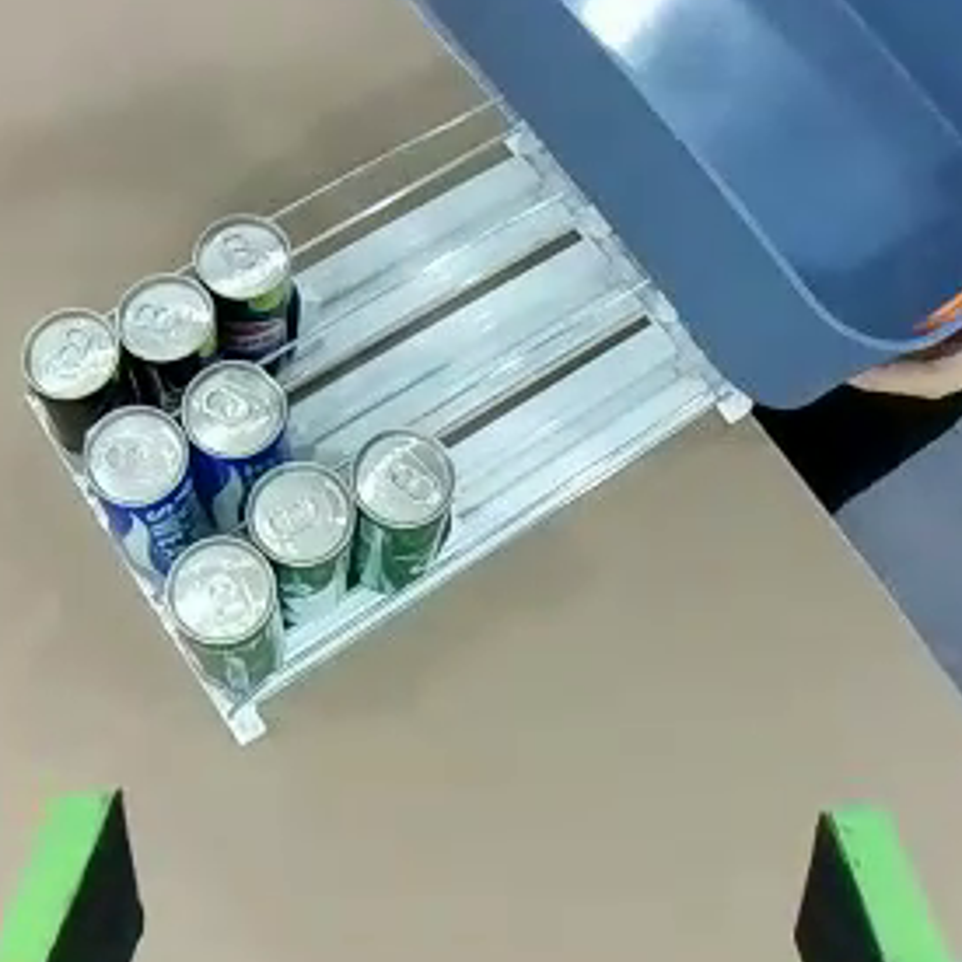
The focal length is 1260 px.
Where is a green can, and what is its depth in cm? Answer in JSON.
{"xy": [400, 481], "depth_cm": 60.4}
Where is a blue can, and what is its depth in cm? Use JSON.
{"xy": [138, 449], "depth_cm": 59.5}
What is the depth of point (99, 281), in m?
0.781
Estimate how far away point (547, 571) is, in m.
0.740
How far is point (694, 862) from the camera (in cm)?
69.1
